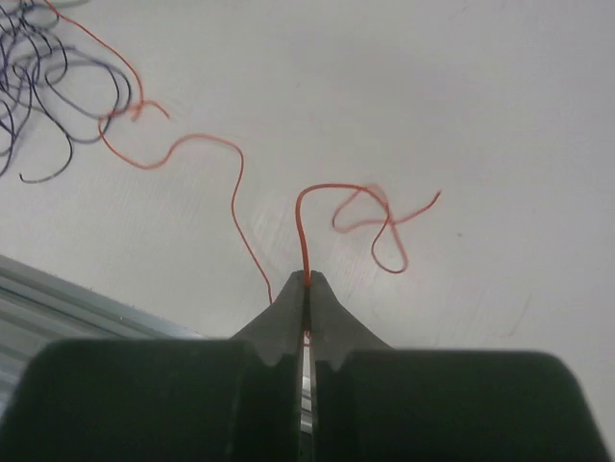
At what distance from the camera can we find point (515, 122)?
381 millimetres

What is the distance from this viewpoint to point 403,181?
0.370 meters

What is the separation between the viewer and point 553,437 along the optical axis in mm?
29

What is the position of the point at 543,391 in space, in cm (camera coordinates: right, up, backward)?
(2.0, -1.3, -3.1)

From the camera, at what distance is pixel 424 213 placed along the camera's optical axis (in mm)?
369

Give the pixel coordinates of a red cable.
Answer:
(205, 136)

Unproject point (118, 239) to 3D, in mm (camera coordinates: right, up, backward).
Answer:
(-184, -8, -357)

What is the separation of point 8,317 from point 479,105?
1.670 ft

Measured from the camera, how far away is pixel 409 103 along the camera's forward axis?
37.5 cm

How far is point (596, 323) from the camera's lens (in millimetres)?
376

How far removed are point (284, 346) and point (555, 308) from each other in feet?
1.303

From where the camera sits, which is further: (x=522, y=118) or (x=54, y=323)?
(x=522, y=118)

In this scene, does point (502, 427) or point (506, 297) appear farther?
point (506, 297)

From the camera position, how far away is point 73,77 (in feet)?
1.178

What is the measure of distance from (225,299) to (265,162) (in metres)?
0.138

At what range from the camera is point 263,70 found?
14.47 inches

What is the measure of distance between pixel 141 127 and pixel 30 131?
4.22 inches

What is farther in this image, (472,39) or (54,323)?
(472,39)
